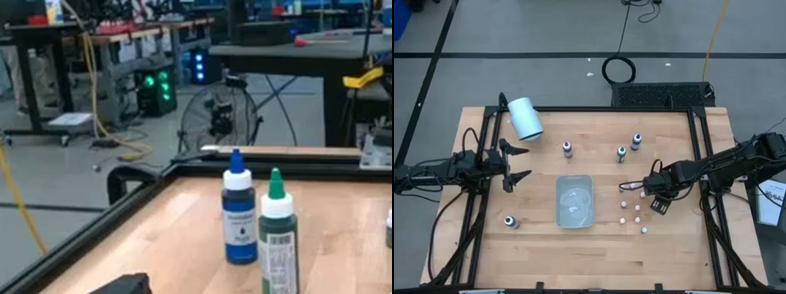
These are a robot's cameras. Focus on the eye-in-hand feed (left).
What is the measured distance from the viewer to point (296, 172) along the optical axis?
73.0 centimetres

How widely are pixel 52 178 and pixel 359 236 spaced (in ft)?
9.186

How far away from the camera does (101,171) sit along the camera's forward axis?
322.0 centimetres

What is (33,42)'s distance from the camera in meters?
3.711

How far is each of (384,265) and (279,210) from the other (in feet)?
0.473

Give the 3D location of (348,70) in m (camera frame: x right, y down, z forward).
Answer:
(0.313, -0.156, 1.058)

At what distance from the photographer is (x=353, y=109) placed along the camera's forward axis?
1.049m

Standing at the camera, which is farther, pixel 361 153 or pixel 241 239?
pixel 361 153

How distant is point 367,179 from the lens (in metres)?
0.696

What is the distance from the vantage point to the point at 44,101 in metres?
3.965

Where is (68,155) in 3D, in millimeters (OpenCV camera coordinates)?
(-801, 61, 3575)

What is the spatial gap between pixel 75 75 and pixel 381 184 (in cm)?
349.7

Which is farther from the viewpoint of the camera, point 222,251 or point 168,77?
point 168,77

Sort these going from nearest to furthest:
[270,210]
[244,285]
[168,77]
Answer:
[270,210] < [244,285] < [168,77]

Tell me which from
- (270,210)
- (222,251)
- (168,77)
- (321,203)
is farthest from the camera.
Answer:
(168,77)

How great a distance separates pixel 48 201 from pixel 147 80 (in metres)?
1.646

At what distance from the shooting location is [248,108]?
3287 millimetres

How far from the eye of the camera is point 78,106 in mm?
3996

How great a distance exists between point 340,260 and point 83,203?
233.3 cm

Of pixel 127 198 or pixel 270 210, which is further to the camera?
pixel 127 198

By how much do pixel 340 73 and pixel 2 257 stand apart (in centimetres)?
172.4

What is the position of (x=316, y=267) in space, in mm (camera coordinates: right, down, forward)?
(116, 116, 489)

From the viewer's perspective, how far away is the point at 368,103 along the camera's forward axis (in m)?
1.033
